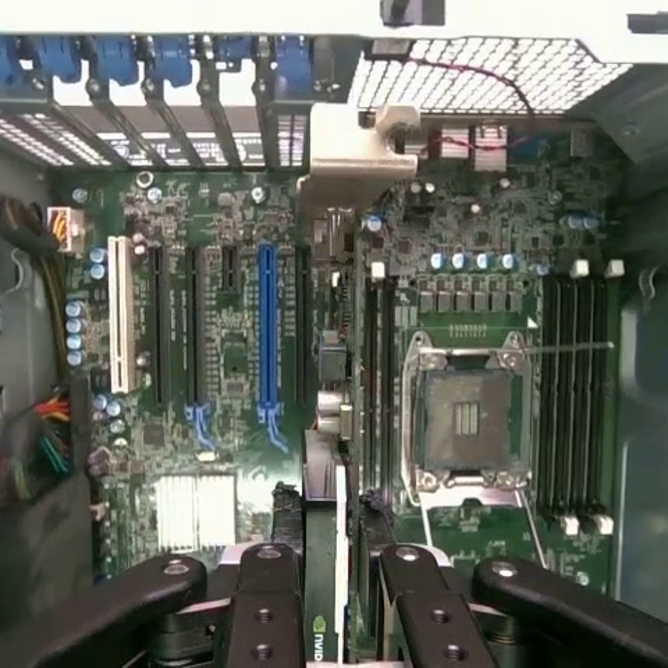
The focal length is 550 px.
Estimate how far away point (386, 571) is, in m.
0.101
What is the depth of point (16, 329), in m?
0.272
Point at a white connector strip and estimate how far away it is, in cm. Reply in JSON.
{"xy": [123, 316], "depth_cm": 29.9}
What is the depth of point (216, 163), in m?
0.297
